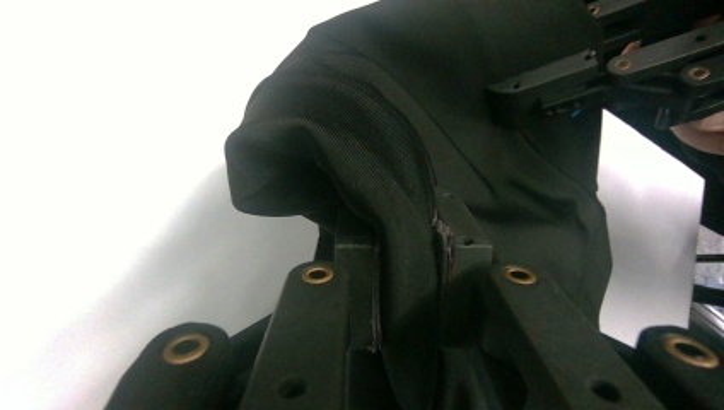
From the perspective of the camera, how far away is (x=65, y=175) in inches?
7.46

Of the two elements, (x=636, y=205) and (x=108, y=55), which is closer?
(x=108, y=55)

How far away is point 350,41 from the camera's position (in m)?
0.128

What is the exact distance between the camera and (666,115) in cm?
14.7

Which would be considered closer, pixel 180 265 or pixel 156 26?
pixel 180 265

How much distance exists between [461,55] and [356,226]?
94 mm

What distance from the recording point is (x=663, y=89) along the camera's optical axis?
0.140 metres

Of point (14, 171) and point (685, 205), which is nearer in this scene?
point (14, 171)

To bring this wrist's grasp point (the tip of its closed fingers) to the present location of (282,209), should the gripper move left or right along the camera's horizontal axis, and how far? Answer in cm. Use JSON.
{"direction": "left", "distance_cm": 3.4}

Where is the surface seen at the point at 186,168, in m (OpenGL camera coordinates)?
(-0.099, 0.021, -0.209)

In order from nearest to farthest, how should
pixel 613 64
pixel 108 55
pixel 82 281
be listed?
pixel 613 64
pixel 82 281
pixel 108 55

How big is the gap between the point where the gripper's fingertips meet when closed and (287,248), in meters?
0.101

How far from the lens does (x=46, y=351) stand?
15.1 cm

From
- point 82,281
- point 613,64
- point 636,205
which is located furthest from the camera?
point 636,205

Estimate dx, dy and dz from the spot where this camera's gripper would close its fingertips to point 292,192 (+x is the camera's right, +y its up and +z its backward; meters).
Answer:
(-0.030, 0.011, 0.006)

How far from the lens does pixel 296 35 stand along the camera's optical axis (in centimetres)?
29.9

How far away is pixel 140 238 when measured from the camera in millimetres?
184

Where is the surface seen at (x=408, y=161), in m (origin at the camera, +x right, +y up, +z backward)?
(0.011, 0.011, -0.091)

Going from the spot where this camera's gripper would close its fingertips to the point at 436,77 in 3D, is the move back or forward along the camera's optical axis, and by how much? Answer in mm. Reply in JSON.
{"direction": "forward", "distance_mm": 32}

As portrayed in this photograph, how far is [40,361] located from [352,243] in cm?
15.4

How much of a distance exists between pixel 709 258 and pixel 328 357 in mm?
1313

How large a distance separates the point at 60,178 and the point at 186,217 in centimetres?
6.6

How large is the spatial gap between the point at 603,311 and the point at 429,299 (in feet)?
0.722

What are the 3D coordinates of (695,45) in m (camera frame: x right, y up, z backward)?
(0.119, 0.057, -0.132)

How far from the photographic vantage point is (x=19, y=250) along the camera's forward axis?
16.8cm

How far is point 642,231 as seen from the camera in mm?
292

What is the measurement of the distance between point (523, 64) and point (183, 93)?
20.0 cm
